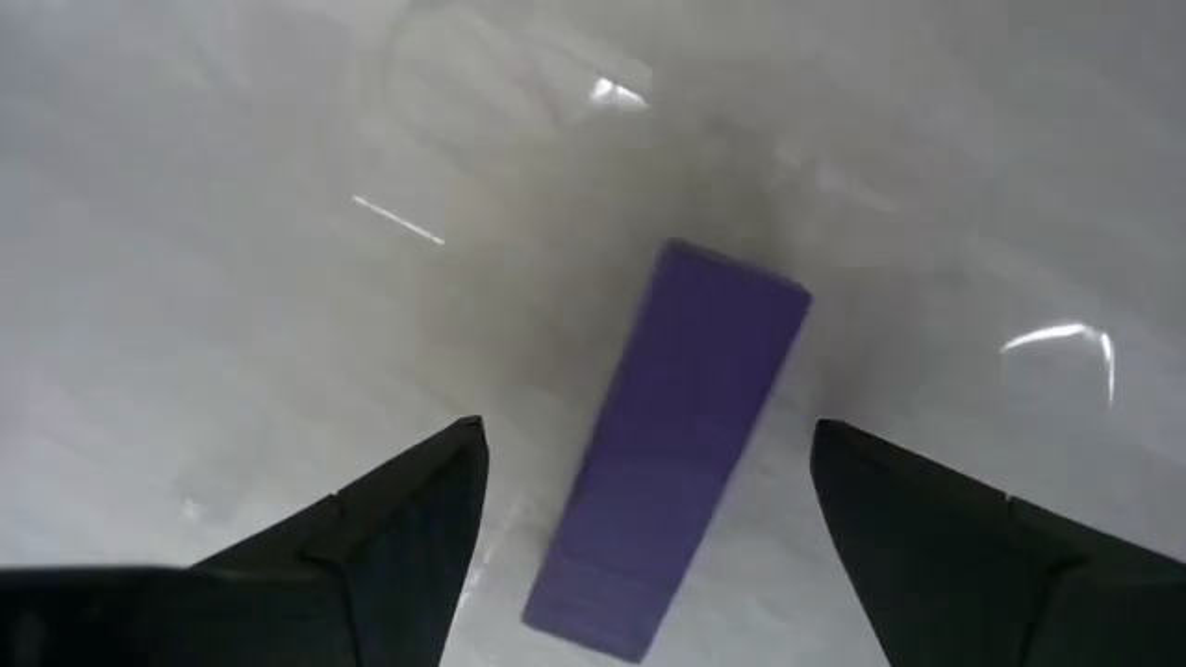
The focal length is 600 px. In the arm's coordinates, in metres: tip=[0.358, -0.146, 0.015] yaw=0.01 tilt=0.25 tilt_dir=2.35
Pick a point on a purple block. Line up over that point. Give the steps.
Purple block: at (671, 449)
Spot straight below the gripper: (654, 444)
Gap right in the image ≈ 0.003 m
Gap up in the image ≈ 0.001 m
Image right, in the arm's axes = (cos(yaw), sin(yaw)) = (cos(0.01), sin(0.01)) = (1.000, 0.010)
Image up, in the arm's axes = (-sin(yaw), cos(yaw)) = (-0.010, 1.000)
Move = gap right × image right + gap up × image up = 0.003 × (1.000, 0.010) + 0.001 × (-0.010, 1.000) = (0.003, 0.001) m
Goal = tip + move = (0.358, -0.146) + (0.003, 0.001) = (0.361, -0.145) m
Distance to move = √(0.003² + 0.001²) = 0.003 m
Lined up before moving (within 0.02 m)? 0.003 < 0.02, so yes
